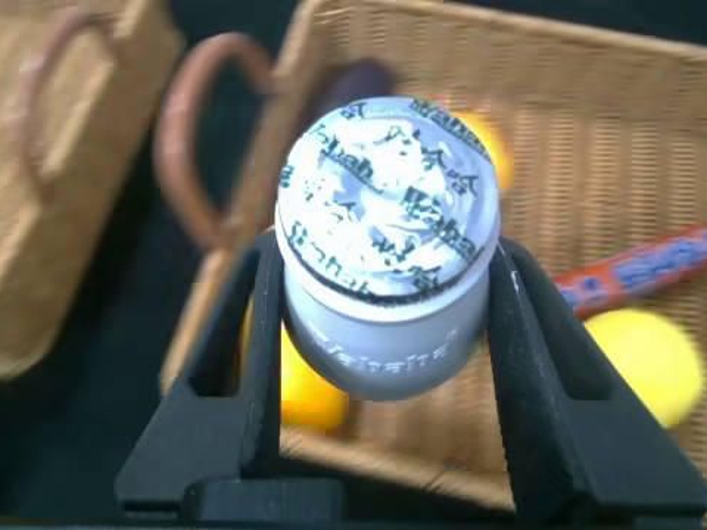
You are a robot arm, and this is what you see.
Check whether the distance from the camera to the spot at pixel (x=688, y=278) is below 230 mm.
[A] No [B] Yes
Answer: A
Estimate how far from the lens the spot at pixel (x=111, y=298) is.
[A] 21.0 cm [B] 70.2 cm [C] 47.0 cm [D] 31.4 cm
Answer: D
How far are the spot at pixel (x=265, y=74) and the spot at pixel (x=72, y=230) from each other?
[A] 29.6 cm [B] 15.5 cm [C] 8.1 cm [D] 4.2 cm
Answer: B
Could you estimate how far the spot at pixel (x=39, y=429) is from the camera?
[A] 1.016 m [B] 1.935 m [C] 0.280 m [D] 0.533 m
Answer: C
